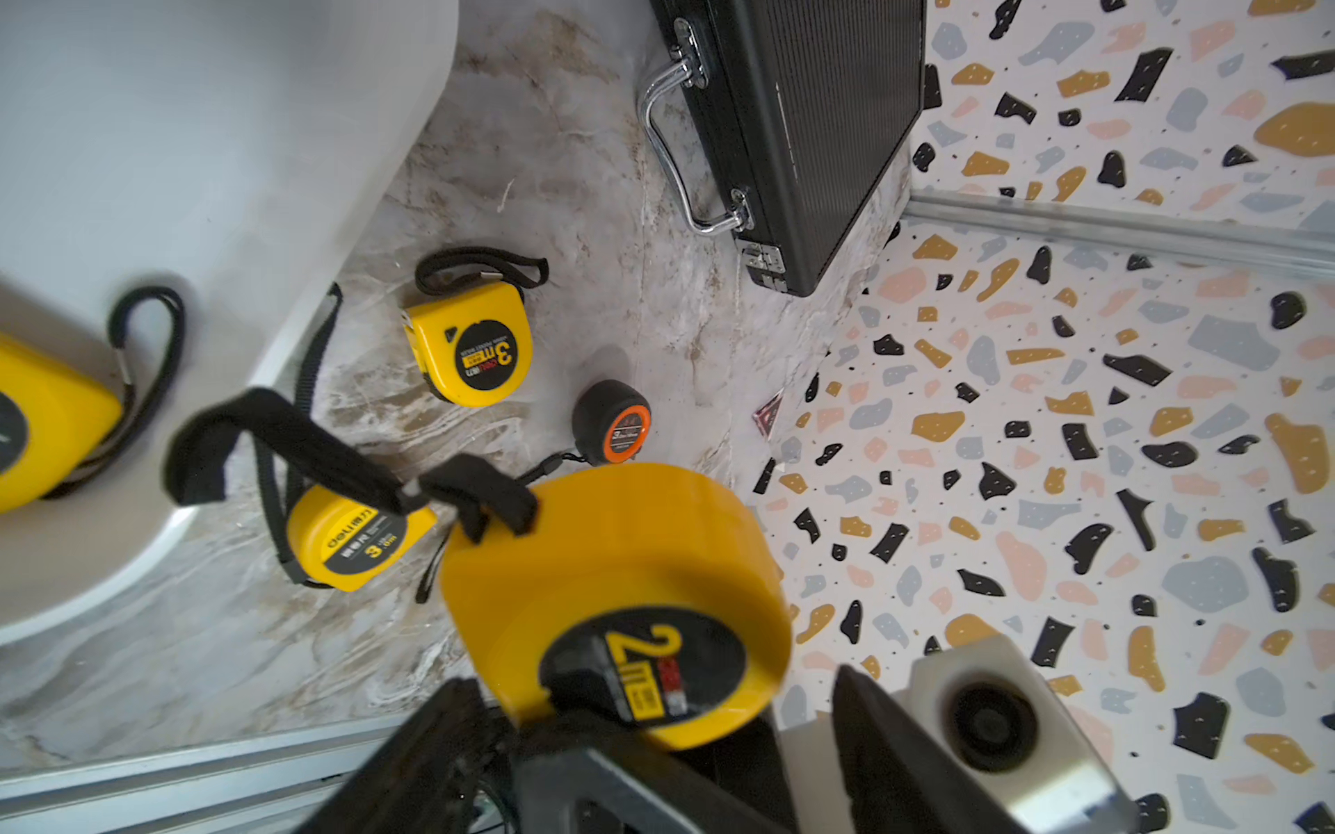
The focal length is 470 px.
width of the tape measure at pixel (470, 340) in scene (centimetres) ... 6.3
the tape measure at pixel (470, 340) depth from viewpoint (centimetres) ... 23.4
